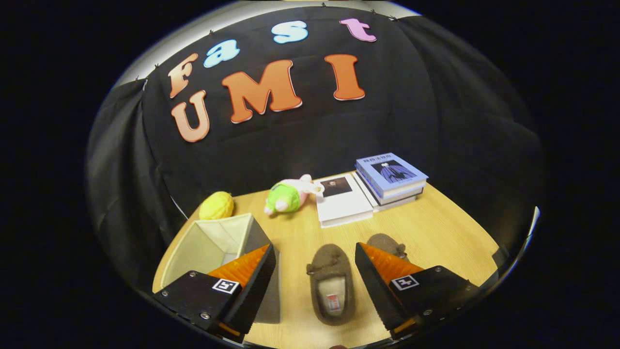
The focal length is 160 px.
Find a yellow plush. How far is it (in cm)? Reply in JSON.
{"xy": [218, 204], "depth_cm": 56.3}
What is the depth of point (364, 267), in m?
0.11
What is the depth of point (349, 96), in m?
0.64
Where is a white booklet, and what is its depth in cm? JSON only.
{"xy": [343, 205], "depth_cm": 46.6}
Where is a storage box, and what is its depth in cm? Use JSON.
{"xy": [216, 240], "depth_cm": 34.9}
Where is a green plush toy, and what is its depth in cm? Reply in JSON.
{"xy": [289, 192], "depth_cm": 49.5}
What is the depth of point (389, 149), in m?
0.77
